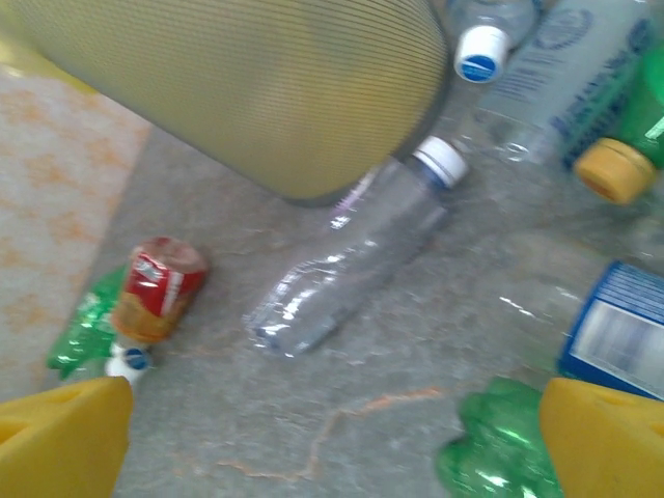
Compared with the blue-labelled bottle located at column 617, row 332, does the crushed green bottle located at column 498, row 457 have more room between it and the photo's top edge?
Answer: yes
Would turning the camera left swing it toward or away from the red-labelled bottle located at column 157, row 285?
Answer: toward
If I push the red-labelled bottle located at column 157, row 285 from its right side, will it move away from the centre or toward the centre of the photo?
Answer: away from the centre
To make the blue-labelled bottle located at column 617, row 332's bounding box enclose the crushed green bottle located at column 498, row 457 as well, do you extend it on the left or right side?
Answer: left
Suppose you skip the crushed green bottle located at column 498, row 457 except when it is nearer the camera than the red-labelled bottle located at column 157, row 285. Do you skip the crushed green bottle located at column 498, row 457?
Answer: no
To get the blue-labelled bottle located at column 617, row 332 sliding toward the crushed green bottle located at column 498, row 457, which side of it do I hit, right or left, camera view?
Answer: right
